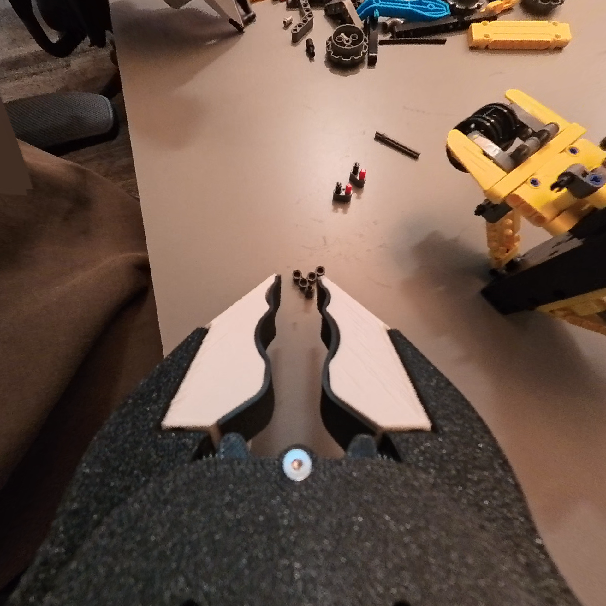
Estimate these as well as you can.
From the camera's viewpoint, the closer of the yellow-black model at (524,183) and the spot at (142,114) is the yellow-black model at (524,183).
The scene depth at the spot at (96,329) is 173 mm.
A straight line from the spot at (96,329) to the yellow-black model at (524,183) would be 272 mm long.
Straight-line distance, the spot at (491,245) to the spot at (80,604): 233 mm.
From the viewpoint of this photo, the spot at (151,164) is 230 mm away.
